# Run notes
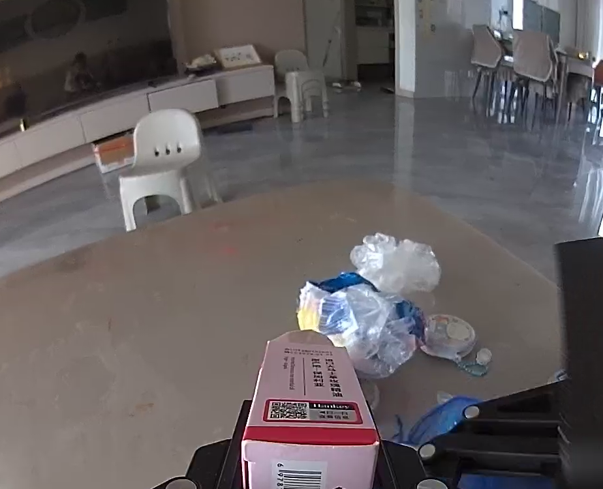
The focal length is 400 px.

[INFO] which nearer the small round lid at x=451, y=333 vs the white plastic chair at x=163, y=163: small round lid
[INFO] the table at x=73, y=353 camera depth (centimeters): 36.5
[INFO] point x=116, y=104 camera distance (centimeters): 222.8
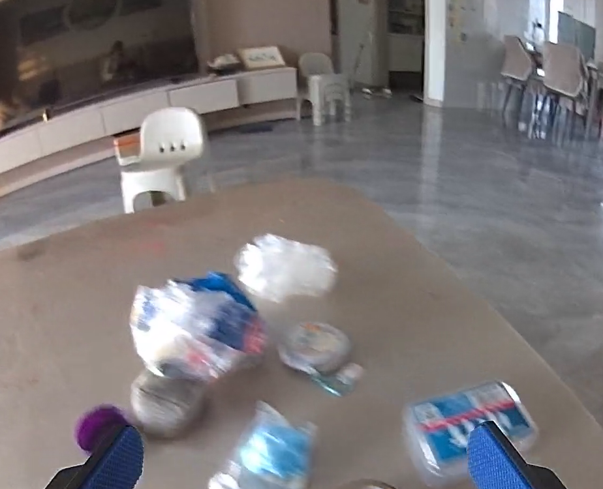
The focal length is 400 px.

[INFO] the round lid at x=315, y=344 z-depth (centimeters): 31.6
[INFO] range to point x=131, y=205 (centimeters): 137.6
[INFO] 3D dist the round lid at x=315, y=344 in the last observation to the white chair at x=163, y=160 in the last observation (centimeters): 130.5
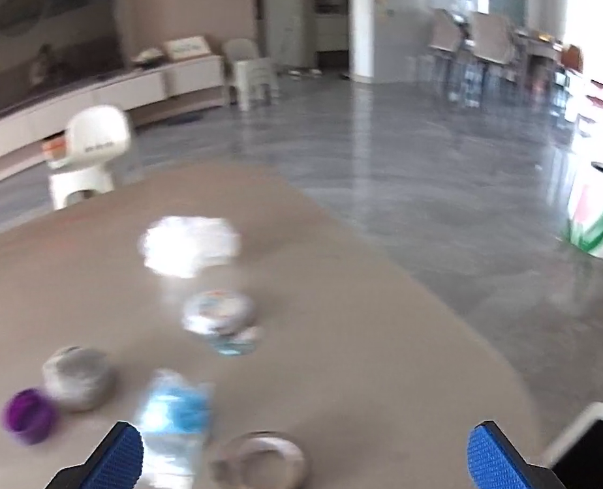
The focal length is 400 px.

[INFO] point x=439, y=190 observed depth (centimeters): 153.9
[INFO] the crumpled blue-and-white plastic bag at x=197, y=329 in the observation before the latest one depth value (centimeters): 24.6
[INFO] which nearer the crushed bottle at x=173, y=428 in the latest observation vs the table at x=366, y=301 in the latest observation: crushed bottle
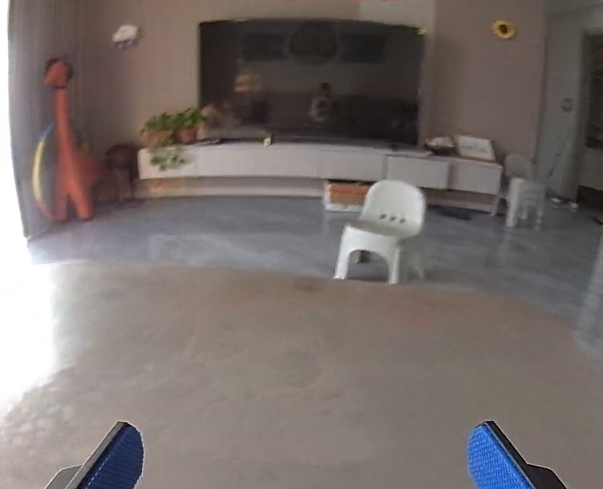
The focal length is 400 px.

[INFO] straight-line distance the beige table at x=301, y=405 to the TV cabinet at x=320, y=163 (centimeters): 240.5
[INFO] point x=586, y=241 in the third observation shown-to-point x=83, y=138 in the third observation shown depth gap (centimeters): 24.6
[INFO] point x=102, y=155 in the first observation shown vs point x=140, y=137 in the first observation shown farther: point x=102, y=155 in the first observation shown
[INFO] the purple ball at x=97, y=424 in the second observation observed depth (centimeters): 25.2
